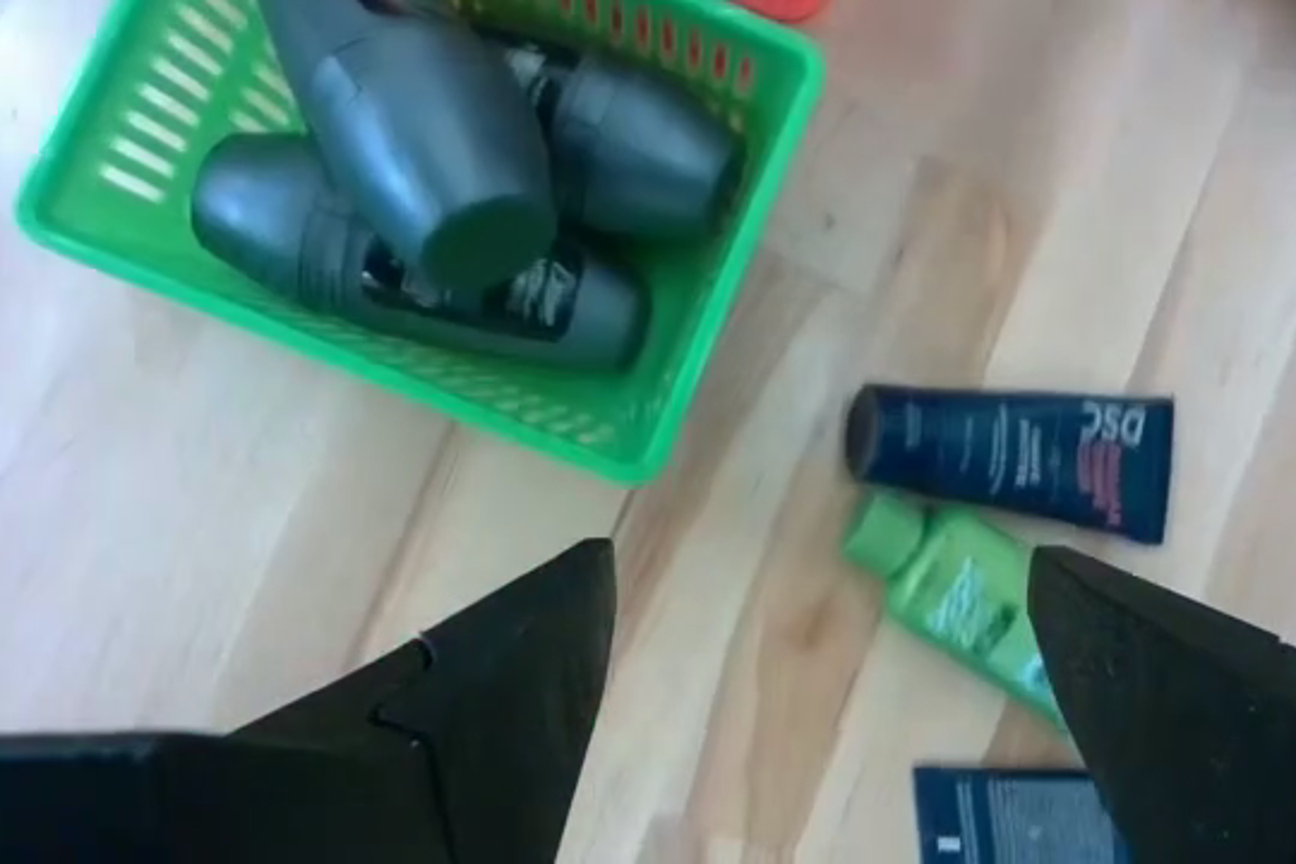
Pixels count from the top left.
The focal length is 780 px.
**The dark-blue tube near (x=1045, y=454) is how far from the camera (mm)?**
221 millimetres

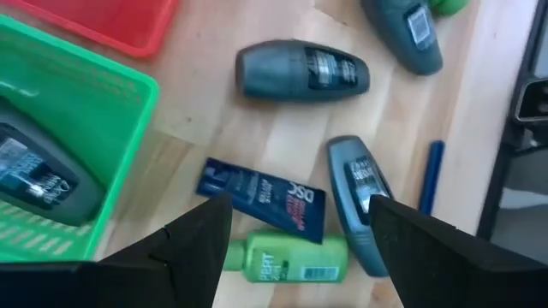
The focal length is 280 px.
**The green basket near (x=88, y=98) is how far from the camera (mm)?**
191 millimetres

